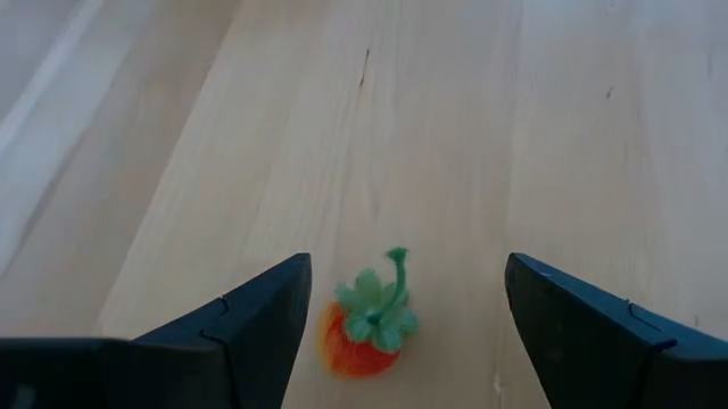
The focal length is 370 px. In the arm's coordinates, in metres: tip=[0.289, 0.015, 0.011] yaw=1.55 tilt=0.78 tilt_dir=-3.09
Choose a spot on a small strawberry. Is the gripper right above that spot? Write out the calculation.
Small strawberry: pixel (367, 319)
Spot straight below the gripper: (400, 286)
Offset right in the picture ≈ -0.011 m
Offset up in the picture ≈ -0.012 m
Picture right, in the arm's axes = (cos(yaw), sin(yaw)) = (cos(1.55), sin(1.55)) = (0.021, 1.000)
Picture up, in the arm's axes = (-sin(yaw), cos(yaw)) = (-1.000, 0.021)
Move = offset right × picture right + offset up × picture up = -0.011 × (0.021, 1.000) + (-0.012) × (-1.000, 0.021) = (0.012, -0.011) m
New position = tip + move = (0.289, 0.015) + (0.012, -0.011) = (0.301, 0.004) m
Length of the move = √(0.012² + (-0.011)²) = 0.016 m
Lined up (within 0.02 m)? 0.016 < 0.02, so yes
